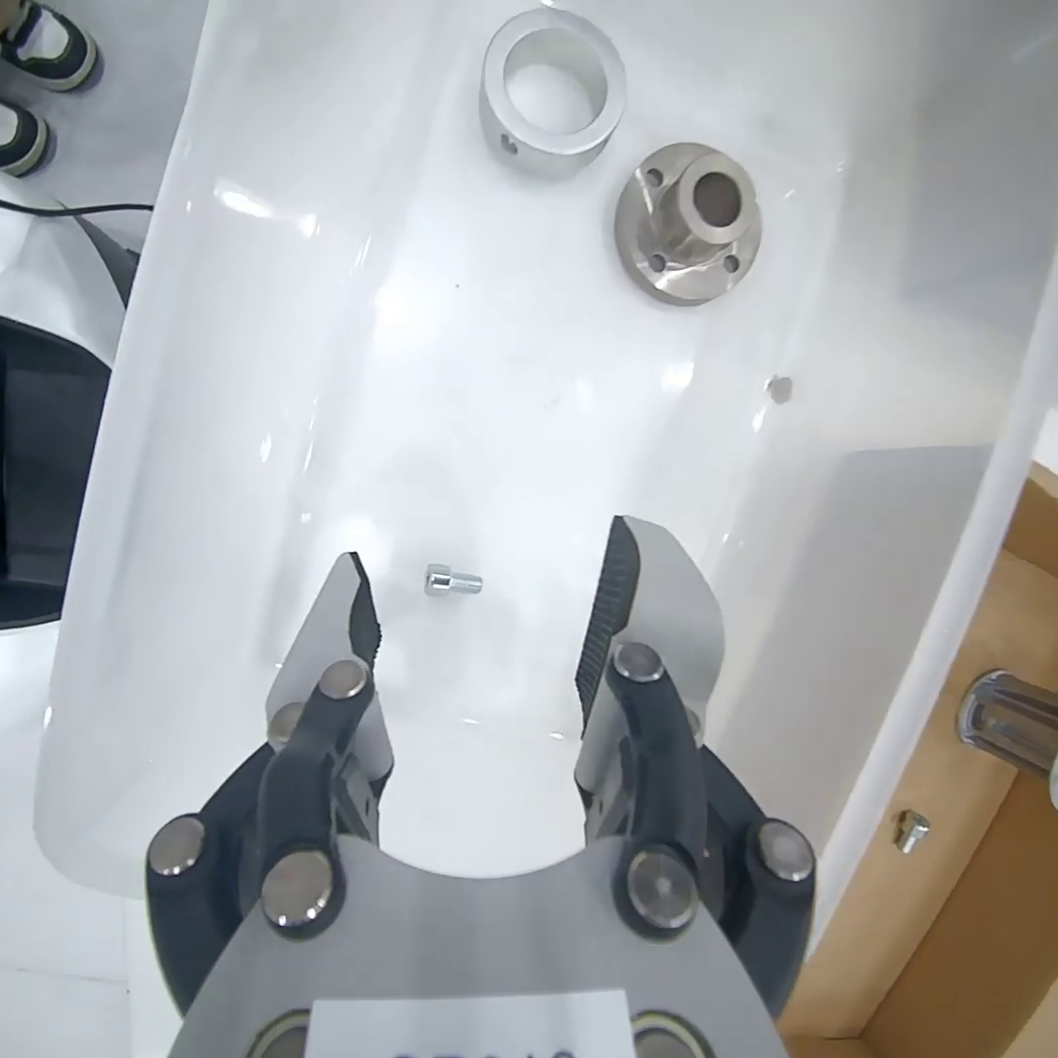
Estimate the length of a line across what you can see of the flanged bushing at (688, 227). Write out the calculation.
Physical size ≈ 6.0 cm
Edges: (688, 142), (688, 305)
Size in pixels = 305 − 142 = 163 px
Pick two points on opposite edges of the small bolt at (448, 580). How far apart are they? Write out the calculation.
Physical size ≈ 2.3 cm
Edges: (425, 580), (482, 580)
Size in pixels = 482 − 425 = 57 px
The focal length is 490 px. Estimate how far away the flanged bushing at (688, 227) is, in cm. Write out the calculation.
Distance = focal length × physical size ÷ size in pixels = 490 × 6.0 ÷ 163 = 18.0 cm
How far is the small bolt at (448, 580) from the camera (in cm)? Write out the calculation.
Distance = focal length × physical size ÷ size in pixels = 490 × 2.3 ÷ 57 = 19.8 cm
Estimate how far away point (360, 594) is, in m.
0.104
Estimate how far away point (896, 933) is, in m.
0.269
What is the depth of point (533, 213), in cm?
18.4
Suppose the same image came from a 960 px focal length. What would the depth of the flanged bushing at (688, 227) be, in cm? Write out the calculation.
Distance = focal length × physical size ÷ size in pixels = 960 × 6.0 ÷ 163 = 35.3 cm
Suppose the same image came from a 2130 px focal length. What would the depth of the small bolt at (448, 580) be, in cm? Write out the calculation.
Distance = focal length × physical size ÷ size in pixels = 2130 × 2.3 ÷ 57 = 85.9 cm
